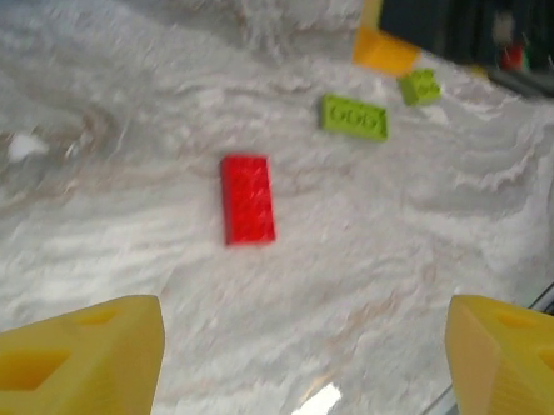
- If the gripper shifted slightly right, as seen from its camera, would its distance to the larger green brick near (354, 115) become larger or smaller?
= smaller
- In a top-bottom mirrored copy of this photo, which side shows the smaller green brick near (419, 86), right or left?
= right
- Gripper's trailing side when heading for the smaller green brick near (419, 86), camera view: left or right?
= left
